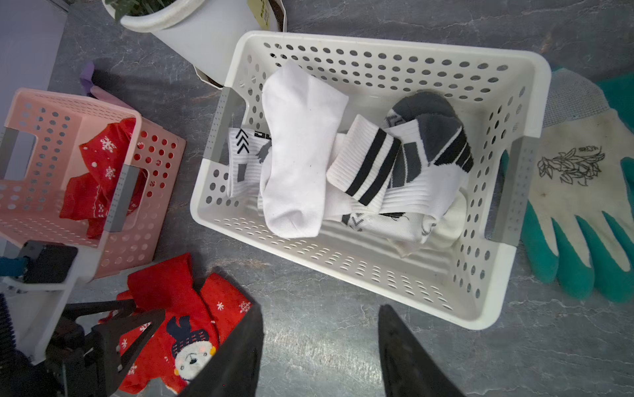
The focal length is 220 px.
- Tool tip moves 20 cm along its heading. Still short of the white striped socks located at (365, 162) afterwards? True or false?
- False.
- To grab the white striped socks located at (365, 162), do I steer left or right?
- Right.
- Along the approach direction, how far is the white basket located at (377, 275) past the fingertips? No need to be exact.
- Approximately 10 cm.
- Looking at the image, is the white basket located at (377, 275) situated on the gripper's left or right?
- Right.
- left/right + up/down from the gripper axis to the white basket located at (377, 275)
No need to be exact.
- Right by 6 cm, then down by 7 cm.
